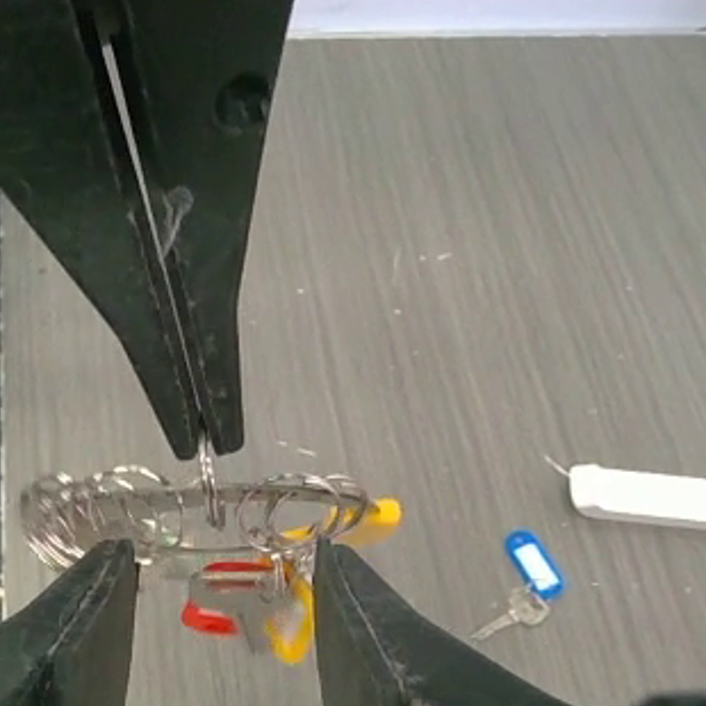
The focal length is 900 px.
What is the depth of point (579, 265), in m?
0.691
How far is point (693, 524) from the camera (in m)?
0.586
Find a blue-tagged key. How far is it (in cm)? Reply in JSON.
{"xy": [529, 556], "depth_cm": 57.4}
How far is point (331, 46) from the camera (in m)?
0.779
